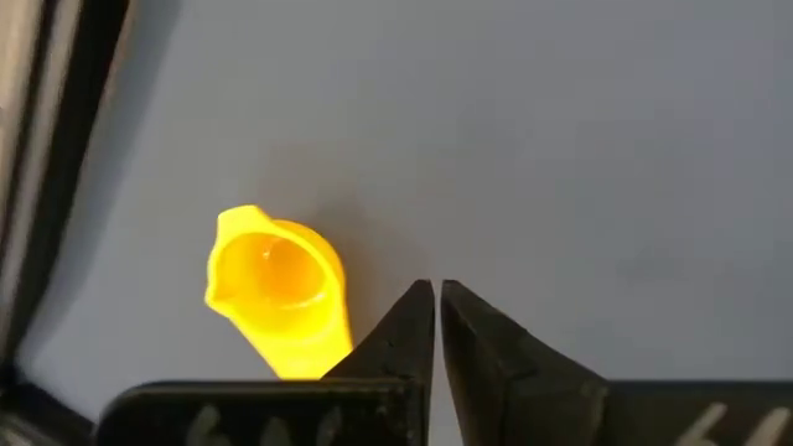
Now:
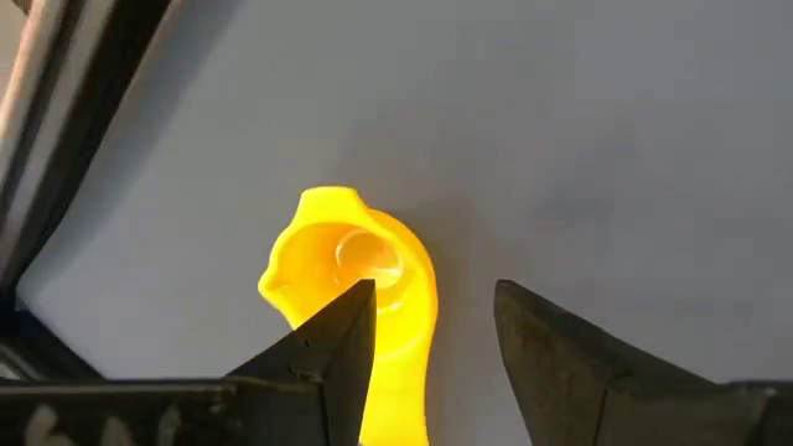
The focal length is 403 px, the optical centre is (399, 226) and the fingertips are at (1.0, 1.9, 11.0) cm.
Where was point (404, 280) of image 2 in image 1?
[320, 275]
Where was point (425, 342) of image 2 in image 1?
[342, 322]
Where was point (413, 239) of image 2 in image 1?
[318, 239]
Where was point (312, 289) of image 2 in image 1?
[253, 293]
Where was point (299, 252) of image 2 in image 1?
[233, 264]
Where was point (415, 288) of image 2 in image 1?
[329, 280]
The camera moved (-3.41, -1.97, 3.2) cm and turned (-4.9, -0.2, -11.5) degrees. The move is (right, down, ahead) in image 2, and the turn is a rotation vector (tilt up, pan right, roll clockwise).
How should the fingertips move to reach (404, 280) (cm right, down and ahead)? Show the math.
In image 1: (320, 275)
Lens distortion: small
With the camera's turn undone = (320, 275) rotated by (4.9, 0.2, 11.5) degrees = (317, 224)
Parallax in x = 317 − 404 = -87 px
Pixels from centre = 317 − 399 = -82 px
Depth = (focal length × move right − pixels from centre × move ahead) / parallax = (403 × (-3.41) − (-82) × 3.2) / (-87) = (-1374.23 − (-262.4)) / (-87) = -1111.83 / (-87) = 12.8 cm
Right of the camera = (x − centre x) × depth / focal length = (404 − 399) × 12.8 / 403 = 0.2 cm
Down from the camera = (y − centre y) × depth / focal length = (280 − 226) × 12.8 / 403 = 1.7 cm
From the fingertips = (right, down, depth) − fingertips = (0.2, 1.7, 12.8) − (1.0, 1.9, 11.0) = (-0.8, -0.2, 1.8) cm
Is that point where the fingertips would close? no
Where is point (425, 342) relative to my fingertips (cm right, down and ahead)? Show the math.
In image 1: (342, 322)
Lens distortion: small
With the camera's turn undone = (342, 322) rotated by (4.9, 0.2, 11.5) degrees = (330, 274)
Parallax in x = 330 − 425 = -95 px
Pixels from centre = 330 − 399 = -69 px
Depth = (focal length × move right − pixels from centre × move ahead) / parallax = (403 × (-3.41) − (-69) × 3.2) / (-95) = (-1374.23 − (-220.8)) / (-95) = -1153.43 / (-95) = 12.1 cm
Right of the camera = (x − centre x) × depth / focal length = (425 − 399) × 12.1 / 403 = 0.8 cm
Down from the camera = (y − centre y) × depth / focal length = (342 − 226) × 12.1 / 403 = 3.5 cm
From the fingertips = (right, down, depth) − fingertips = (0.8, 3.5, 12.1) − (1.0, 1.9, 11.0) = (-0.2, 1.6, 1.1) cm
Is that point where the fingertips would close? no
